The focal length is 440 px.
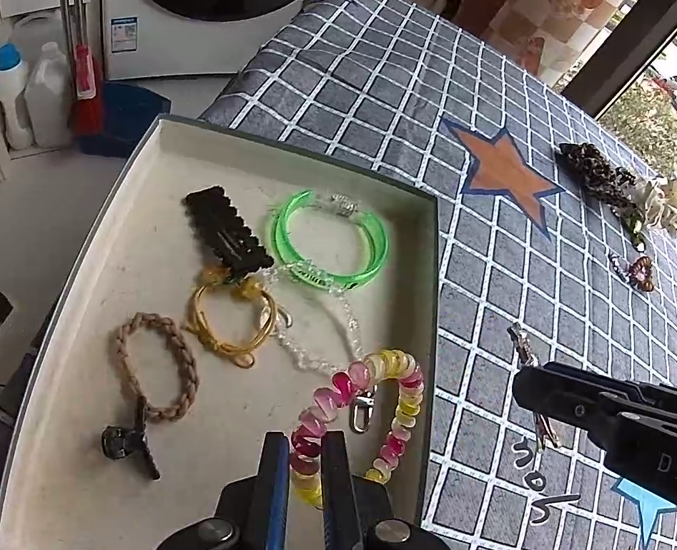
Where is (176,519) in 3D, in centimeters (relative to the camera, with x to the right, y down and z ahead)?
(-8.3, 12.5, 19.1)

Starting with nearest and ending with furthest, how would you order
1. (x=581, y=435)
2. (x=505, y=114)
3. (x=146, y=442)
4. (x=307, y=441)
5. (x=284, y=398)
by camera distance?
(x=307, y=441) → (x=146, y=442) → (x=284, y=398) → (x=581, y=435) → (x=505, y=114)

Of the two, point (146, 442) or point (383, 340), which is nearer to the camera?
point (146, 442)

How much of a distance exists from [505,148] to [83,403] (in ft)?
1.524

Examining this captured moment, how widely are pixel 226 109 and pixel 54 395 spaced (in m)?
0.256

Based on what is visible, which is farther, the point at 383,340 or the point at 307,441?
the point at 383,340

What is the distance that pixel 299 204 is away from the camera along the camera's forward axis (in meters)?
0.306

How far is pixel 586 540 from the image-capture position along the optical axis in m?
0.262

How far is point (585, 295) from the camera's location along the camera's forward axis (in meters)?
0.386

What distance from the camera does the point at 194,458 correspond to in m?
0.210

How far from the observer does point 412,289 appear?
0.996ft

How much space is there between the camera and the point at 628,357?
0.373m

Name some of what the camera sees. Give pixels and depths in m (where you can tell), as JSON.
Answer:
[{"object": "braided band", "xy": [157, 369]}, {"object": "yellow cord", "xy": [230, 315]}, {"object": "green bangle", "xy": [329, 240]}, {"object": "white tray", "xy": [51, 358], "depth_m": 0.194}, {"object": "black hair clip", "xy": [226, 233], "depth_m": 0.276}]

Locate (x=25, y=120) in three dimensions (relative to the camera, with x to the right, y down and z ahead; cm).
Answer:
(-73.8, -40.4, 82.4)

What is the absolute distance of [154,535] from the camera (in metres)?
0.183

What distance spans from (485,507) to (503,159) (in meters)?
0.346

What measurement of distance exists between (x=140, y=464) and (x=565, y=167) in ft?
1.782

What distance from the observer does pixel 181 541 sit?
6.1cm
